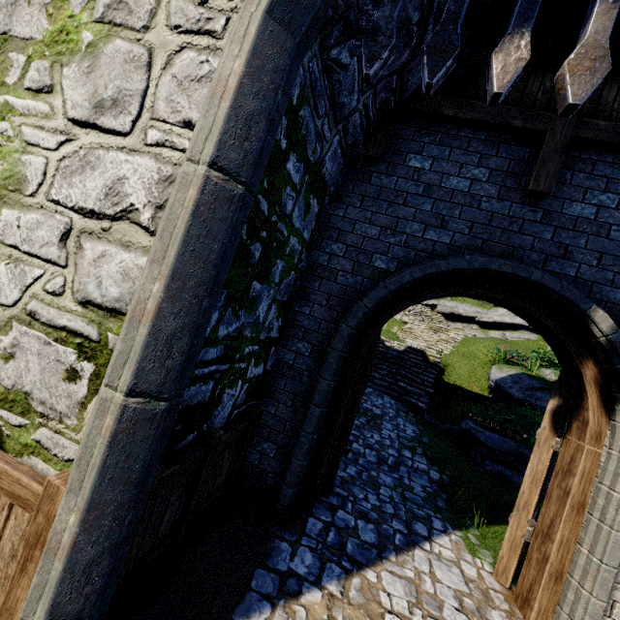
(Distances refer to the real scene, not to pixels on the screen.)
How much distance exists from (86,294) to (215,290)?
0.94 meters

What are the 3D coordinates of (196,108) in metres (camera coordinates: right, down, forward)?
(-0.76, -1.34, 2.07)

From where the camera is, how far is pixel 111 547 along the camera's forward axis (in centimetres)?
178

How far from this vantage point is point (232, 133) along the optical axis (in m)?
1.77

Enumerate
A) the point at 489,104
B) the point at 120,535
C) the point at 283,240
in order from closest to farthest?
the point at 120,535 < the point at 489,104 < the point at 283,240

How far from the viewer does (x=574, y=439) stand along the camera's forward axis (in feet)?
12.4

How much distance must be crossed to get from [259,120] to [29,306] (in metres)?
2.04

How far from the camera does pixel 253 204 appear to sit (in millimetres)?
2479

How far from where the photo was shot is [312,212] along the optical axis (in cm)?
390

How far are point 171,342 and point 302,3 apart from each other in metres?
2.14

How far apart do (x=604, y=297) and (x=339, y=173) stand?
11.7 ft

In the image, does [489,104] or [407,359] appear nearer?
[489,104]

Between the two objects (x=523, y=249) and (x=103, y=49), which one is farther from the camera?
(x=523, y=249)

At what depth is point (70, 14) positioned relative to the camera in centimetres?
239

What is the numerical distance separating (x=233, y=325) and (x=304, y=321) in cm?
164

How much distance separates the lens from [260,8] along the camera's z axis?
176 cm

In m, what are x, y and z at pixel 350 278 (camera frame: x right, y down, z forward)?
(0.56, -0.44, 4.29)

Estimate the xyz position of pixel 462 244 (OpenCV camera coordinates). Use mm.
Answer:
(1984, -850, 4031)

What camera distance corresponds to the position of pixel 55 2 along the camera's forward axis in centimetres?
243

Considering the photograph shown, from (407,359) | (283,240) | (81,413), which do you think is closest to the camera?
(81,413)

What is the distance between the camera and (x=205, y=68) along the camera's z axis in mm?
2078

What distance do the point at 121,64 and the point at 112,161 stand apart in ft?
2.41

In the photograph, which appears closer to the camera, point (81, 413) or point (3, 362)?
point (81, 413)
